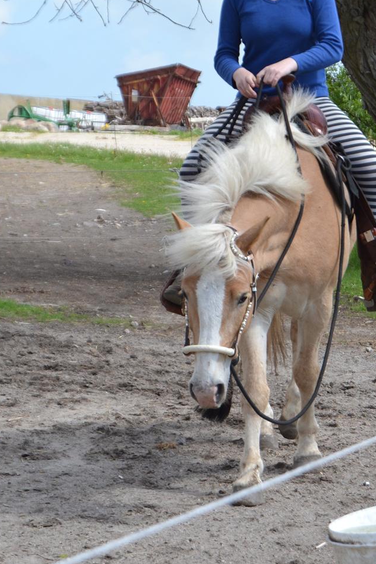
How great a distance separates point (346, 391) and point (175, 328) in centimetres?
432

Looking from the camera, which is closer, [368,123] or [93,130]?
[368,123]

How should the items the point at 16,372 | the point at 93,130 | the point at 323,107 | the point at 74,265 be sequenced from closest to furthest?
the point at 323,107 < the point at 16,372 < the point at 74,265 < the point at 93,130

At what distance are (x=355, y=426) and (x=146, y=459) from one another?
62.0 inches

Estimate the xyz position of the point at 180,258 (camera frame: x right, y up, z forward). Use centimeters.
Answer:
(-3, 9, 777)

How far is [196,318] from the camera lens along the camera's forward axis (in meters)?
7.84

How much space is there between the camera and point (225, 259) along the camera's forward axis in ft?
25.3

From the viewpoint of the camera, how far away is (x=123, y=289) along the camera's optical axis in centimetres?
2041

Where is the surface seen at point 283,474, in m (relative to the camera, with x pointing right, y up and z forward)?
(0.48, -0.97, 9.75)

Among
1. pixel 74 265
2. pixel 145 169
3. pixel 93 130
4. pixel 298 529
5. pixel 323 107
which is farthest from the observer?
pixel 93 130

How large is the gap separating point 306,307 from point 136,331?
7.24 meters

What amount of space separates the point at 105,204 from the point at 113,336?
1302 centimetres

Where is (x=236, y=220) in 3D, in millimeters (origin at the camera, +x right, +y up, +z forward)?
(210, 262, 8257)

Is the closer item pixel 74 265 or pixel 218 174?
pixel 218 174

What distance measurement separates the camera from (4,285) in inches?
796

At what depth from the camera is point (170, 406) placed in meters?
12.6

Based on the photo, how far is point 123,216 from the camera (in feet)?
90.9

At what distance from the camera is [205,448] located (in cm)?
1086

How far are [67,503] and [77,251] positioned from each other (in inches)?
598

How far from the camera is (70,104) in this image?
75830 millimetres

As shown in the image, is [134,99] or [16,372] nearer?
[16,372]

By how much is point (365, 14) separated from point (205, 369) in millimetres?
12718

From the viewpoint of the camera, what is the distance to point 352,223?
35.0 feet
